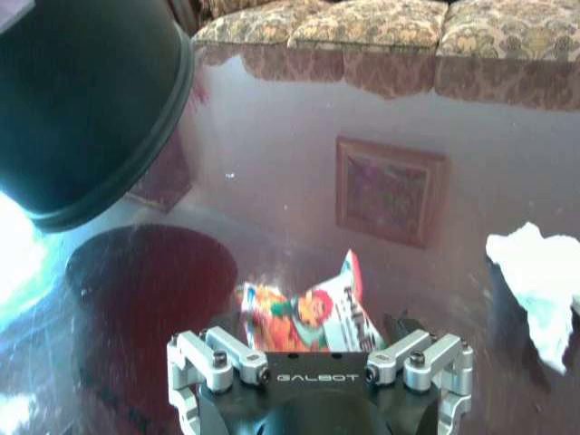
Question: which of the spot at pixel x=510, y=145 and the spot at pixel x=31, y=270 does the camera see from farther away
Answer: spot at pixel x=510, y=145

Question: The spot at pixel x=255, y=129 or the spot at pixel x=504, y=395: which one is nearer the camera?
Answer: spot at pixel x=504, y=395

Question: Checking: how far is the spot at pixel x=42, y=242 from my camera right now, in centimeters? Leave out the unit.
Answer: 36.2

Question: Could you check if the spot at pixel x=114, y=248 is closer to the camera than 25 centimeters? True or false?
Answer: false

